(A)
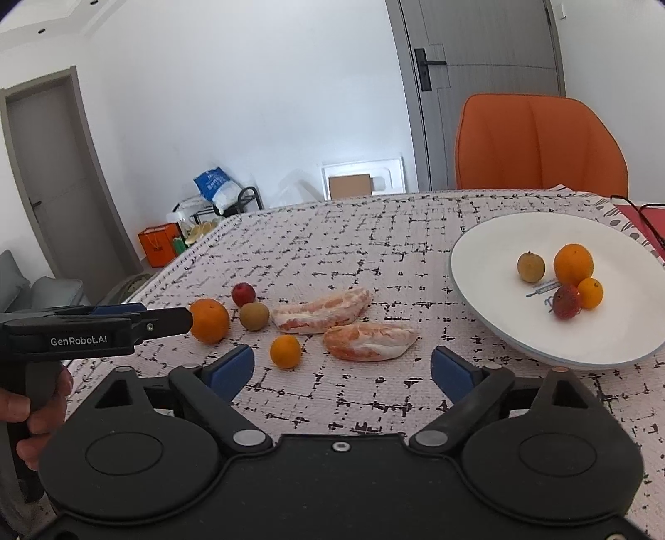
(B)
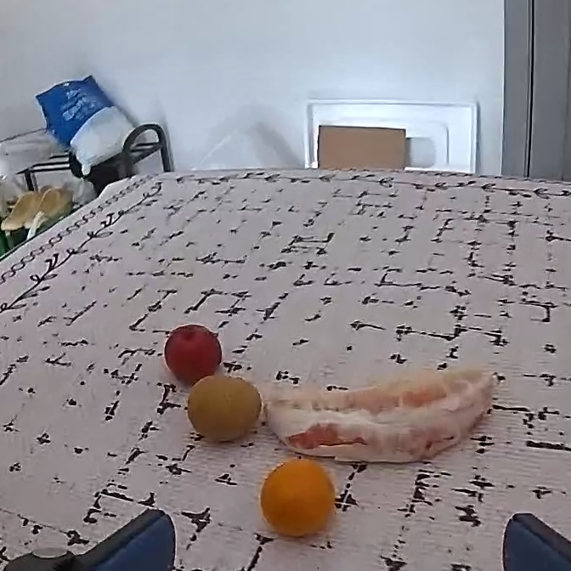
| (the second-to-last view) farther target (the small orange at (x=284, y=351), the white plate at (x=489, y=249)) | the white plate |
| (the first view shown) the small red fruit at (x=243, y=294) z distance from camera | 29 cm |
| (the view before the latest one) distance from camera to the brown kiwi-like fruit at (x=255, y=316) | 26 cm |
